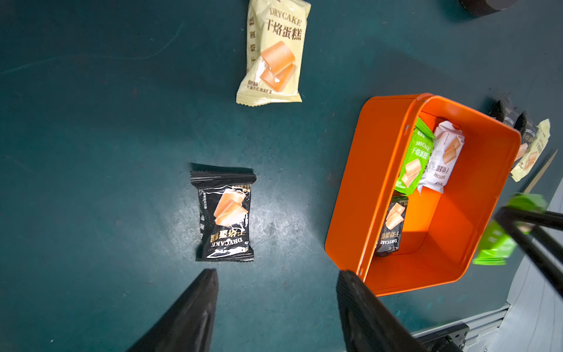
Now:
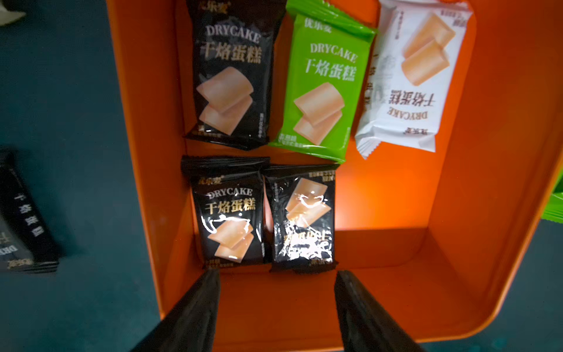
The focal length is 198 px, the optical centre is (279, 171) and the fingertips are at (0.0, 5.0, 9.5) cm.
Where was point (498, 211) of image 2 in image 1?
[468, 224]
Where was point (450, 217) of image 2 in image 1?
[442, 226]
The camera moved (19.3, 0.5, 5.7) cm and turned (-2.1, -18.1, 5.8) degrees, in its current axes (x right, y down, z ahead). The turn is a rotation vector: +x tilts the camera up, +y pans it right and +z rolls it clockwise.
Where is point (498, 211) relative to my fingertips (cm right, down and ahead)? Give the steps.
Same point in image 1: (468, 224)
Lens distortion: small
With the camera's turn undone = (468, 224) rotated by (2.1, 18.1, -5.8) degrees = (652, 209)
Parallax in x = 652 − 498 = 154 px
Pixels from centre = 652 − 279 = 373 px
Depth = (focal length × move right − pixels from centre × move ahead) ÷ parallax = (198 × 19.3 − 373 × 5.7) ÷ 154 = (3821.4 − 2126.1) ÷ 154 = 1695.3 ÷ 154 = 11.0 cm
Right of the camera ≈ 12.3 cm
Down from the camera ≈ 2.1 cm
Offset = (right, down, depth) − fingertips = (12.3, 2.1, 11.0) − (0.0, 5.0, 9.5) = (12.3, -2.9, 1.5) cm
Between the fingers? no
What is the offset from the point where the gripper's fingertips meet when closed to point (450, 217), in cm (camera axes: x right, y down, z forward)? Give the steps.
Same point in image 1: (442, 226)
Lens distortion: small
With the camera's turn undone = (442, 226) rotated by (2.1, 18.1, -5.8) degrees = (595, 213)
Parallax in x = 595 − 450 = 145 px
Pixels from centre = 595 − 279 = 316 px
Depth = (focal length × move right − pixels from centre × move ahead) ÷ parallax = (198 × 19.3 − 316 × 5.7) ÷ 145 = (3821.4 − 1801.2) ÷ 145 = 2020.2 ÷ 145 = 13.9 cm
Right of the camera ≈ 12.1 cm
Down from the camera ≈ 3.1 cm
Offset = (right, down, depth) − fingertips = (12.1, 3.1, 13.9) − (0.0, 5.0, 9.5) = (12.1, -1.9, 4.4) cm
Between the fingers? no
